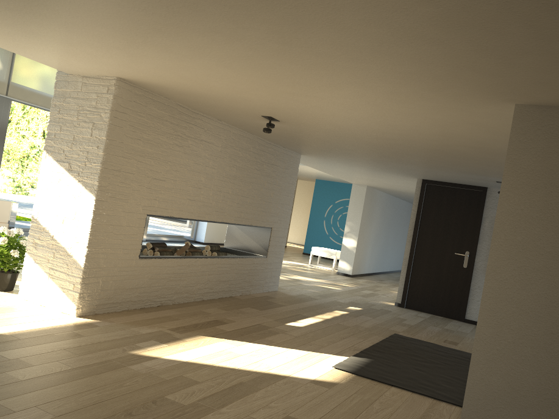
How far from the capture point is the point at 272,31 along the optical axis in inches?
101

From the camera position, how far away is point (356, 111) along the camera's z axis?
409 centimetres

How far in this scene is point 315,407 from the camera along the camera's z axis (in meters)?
3.22

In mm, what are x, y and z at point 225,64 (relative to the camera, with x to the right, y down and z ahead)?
(-331, -896, 3327)

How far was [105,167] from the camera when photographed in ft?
14.2

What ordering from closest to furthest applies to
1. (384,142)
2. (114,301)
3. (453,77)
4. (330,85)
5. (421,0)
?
(421,0), (453,77), (330,85), (114,301), (384,142)

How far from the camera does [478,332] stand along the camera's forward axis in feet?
10.2

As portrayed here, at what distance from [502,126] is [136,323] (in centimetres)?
319

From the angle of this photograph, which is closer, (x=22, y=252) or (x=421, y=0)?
(x=421, y=0)

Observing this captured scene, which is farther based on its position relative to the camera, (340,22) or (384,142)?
(384,142)

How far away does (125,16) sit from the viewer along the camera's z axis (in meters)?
2.72

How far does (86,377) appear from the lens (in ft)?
9.99

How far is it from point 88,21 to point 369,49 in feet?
4.97

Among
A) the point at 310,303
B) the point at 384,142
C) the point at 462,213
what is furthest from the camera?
the point at 462,213

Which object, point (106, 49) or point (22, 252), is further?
point (22, 252)

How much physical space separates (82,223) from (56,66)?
128 cm

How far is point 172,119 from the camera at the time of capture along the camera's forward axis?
4.99m

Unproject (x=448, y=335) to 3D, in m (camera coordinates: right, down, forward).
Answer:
(2.01, 1.50, 6.44)

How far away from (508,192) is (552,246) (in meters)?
0.38

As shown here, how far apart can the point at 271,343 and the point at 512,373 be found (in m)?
2.08

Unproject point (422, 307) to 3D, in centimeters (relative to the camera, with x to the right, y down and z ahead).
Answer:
(211, 145, 804)

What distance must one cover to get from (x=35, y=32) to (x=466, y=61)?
256 centimetres

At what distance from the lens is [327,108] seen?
13.5 feet
